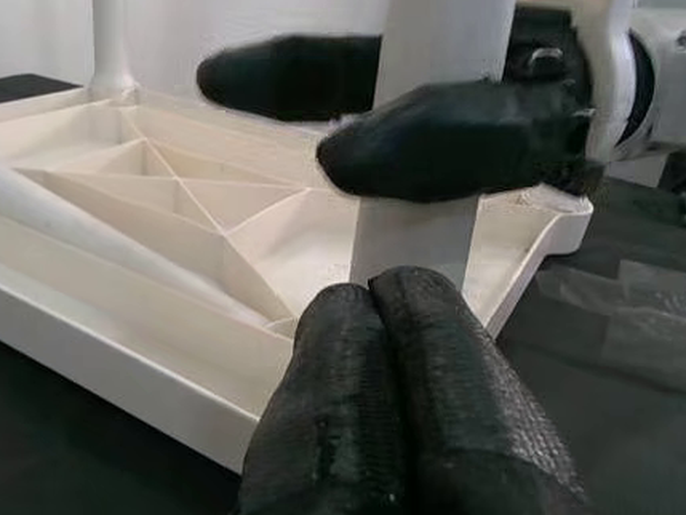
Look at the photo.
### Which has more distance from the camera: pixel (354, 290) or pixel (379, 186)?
Pixel (379, 186).

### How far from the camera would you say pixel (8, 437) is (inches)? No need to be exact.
10 inches.

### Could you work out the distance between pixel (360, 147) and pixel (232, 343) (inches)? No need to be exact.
6 inches.

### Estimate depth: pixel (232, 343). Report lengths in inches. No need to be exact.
11 inches.

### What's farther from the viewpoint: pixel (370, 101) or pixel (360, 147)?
Pixel (370, 101).

